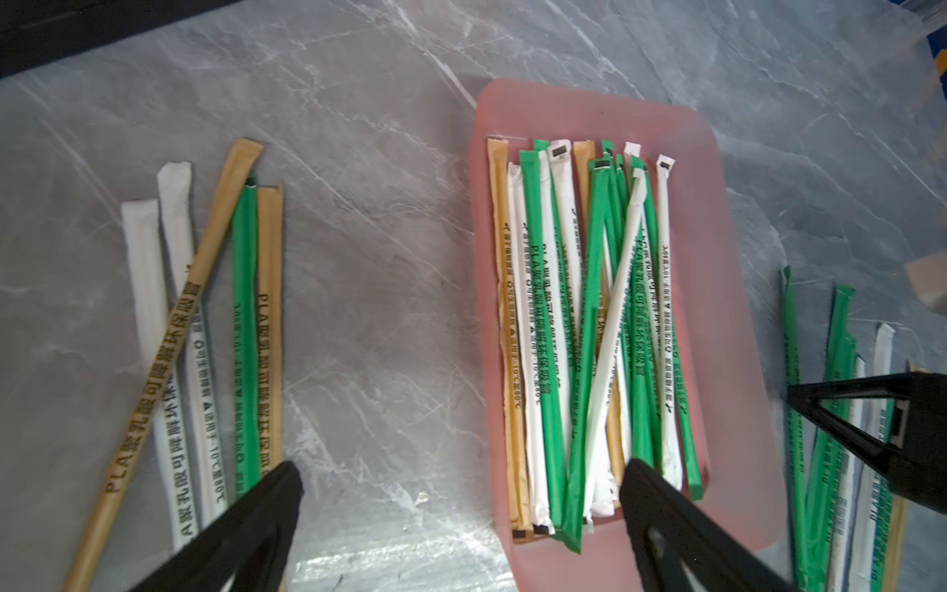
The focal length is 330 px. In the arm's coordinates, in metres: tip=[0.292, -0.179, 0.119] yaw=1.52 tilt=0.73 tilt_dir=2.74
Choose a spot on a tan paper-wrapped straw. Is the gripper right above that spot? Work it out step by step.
Tan paper-wrapped straw: pixel (497, 146)
Going straight down, the gripper lands at: (413, 422)
Error right in the image ≈ 0.053 m
Error up in the image ≈ 0.171 m
Image right, in the arm's axes = (cos(yaw), sin(yaw)) = (cos(1.52), sin(1.52)) = (0.051, 0.999)
Image up, in the arm's axes = (-sin(yaw), cos(yaw)) = (-0.999, 0.051)
Move = error right · image right + error up · image up = 0.053 · (0.051, 0.999) + 0.171 · (-0.999, 0.051) = (-0.168, 0.062) m
Goal = tip + move = (0.292, -0.179) + (-0.168, 0.062) = (0.124, -0.117) m
Distance to move = √((-0.168)² + 0.062²) = 0.179 m
Lined up (within 0.02 m)? 0.179 ≥ 0.02, so no
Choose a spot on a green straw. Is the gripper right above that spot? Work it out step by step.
Green straw: pixel (528, 155)
Going straight down, the gripper lands at: (413, 422)
Error right in the image ≈ 0.074 m
Error up in the image ≈ 0.165 m
Image right, in the arm's axes = (cos(yaw), sin(yaw)) = (cos(1.52), sin(1.52)) = (0.051, 0.999)
Image up, in the arm's axes = (-sin(yaw), cos(yaw)) = (-0.999, 0.051)
Move = error right · image right + error up · image up = 0.074 · (0.051, 0.999) + 0.165 · (-0.999, 0.051) = (-0.161, 0.082) m
Goal = tip + move = (0.292, -0.179) + (-0.161, 0.082) = (0.131, -0.097) m
Distance to move = √((-0.161)² + 0.082²) = 0.181 m
Lined up (within 0.02 m)? 0.181 ≥ 0.02, so no
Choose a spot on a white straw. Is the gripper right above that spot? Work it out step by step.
White straw: pixel (139, 212)
Going straight down, the gripper lands at: (413, 422)
Error right in the image ≈ -0.143 m
Error up in the image ≈ 0.103 m
Image right, in the arm's axes = (cos(yaw), sin(yaw)) = (cos(1.52), sin(1.52)) = (0.051, 0.999)
Image up, in the arm's axes = (-sin(yaw), cos(yaw)) = (-0.999, 0.051)
Move = error right · image right + error up · image up = -0.143 · (0.051, 0.999) + 0.103 · (-0.999, 0.051) = (-0.110, -0.138) m
Goal = tip + move = (0.292, -0.179) + (-0.110, -0.138) = (0.182, -0.317) m
Distance to move = √((-0.110)² + (-0.138)²) = 0.176 m
Lined up (within 0.02 m)? 0.176 ≥ 0.02, so no
